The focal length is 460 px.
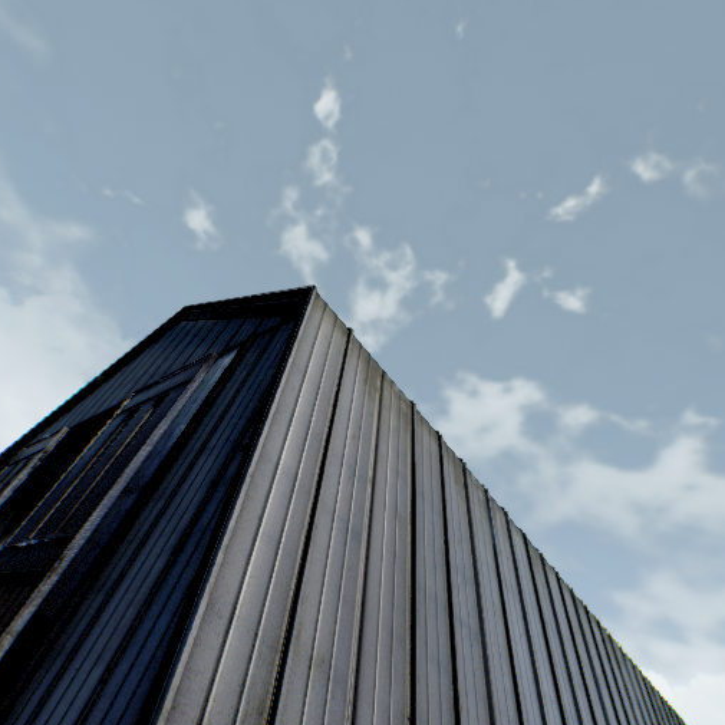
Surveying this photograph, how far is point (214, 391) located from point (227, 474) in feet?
11.1

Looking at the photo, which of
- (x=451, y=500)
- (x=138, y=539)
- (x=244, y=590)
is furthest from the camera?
(x=451, y=500)

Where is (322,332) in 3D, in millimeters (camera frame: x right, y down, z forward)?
(-899, -643, 10397)

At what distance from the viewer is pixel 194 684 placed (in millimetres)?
4721

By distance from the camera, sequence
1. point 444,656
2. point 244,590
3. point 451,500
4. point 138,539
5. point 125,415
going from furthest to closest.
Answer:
point 125,415 → point 451,500 → point 444,656 → point 138,539 → point 244,590

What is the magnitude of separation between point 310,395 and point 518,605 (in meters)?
9.17

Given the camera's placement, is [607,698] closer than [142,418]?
No

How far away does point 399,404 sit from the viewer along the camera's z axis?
12.2 meters

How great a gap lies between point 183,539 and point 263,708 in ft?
8.98

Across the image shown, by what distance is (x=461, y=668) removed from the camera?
894 centimetres

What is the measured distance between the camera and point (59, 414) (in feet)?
77.4

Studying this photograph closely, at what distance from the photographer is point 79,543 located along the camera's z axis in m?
9.28

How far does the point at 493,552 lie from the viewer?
13004 mm

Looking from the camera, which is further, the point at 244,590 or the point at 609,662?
the point at 609,662

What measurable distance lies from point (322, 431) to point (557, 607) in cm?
1254

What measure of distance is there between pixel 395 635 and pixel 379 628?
18.1 inches

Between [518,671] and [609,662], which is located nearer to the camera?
[518,671]

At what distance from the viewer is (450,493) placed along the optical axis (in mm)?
12327

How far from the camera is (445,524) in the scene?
1106cm

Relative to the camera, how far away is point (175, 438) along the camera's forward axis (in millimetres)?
10447

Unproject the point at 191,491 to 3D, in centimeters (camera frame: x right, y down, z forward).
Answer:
(-295, 227, 806)

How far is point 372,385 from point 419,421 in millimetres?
2306

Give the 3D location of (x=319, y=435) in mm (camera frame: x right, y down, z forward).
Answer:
(-787, 1379, 8489)
